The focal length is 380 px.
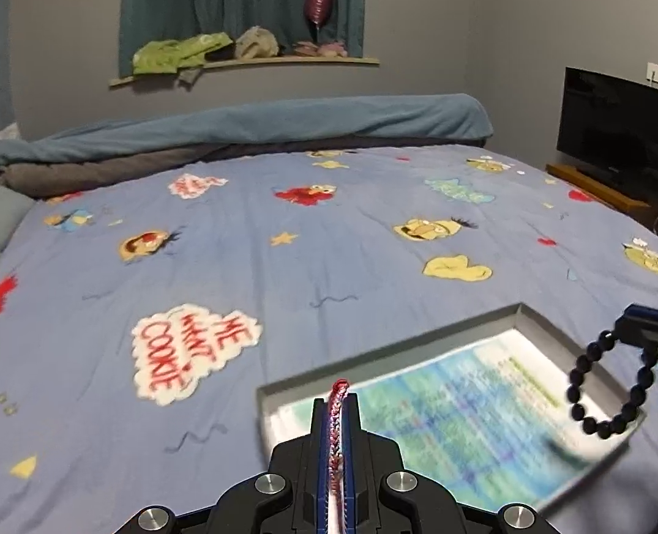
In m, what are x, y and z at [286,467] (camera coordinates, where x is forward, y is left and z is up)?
(0.079, 0.010, -0.047)

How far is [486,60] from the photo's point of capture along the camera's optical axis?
205.8 cm

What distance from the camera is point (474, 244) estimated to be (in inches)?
22.87

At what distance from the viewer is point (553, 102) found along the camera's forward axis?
1.63 meters

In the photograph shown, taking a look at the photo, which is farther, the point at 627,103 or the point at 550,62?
the point at 550,62

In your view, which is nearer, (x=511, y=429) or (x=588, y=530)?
(x=588, y=530)

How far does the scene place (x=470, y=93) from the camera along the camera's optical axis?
2.30 metres

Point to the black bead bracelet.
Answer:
[605,391]

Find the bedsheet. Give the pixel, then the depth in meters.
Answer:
(90, 255), 0.579 meters

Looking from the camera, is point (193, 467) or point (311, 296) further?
point (311, 296)

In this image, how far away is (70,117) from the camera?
1.71 m

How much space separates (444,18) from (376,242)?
7.767 ft

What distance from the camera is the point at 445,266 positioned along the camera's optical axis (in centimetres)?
52.0

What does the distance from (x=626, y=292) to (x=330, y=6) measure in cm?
267.6

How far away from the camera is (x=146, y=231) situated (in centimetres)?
65.4

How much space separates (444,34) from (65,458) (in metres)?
2.80

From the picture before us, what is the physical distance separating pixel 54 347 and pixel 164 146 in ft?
2.57

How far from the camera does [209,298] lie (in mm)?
465

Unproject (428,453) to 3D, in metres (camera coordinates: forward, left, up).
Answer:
(0.265, -0.079, -0.146)
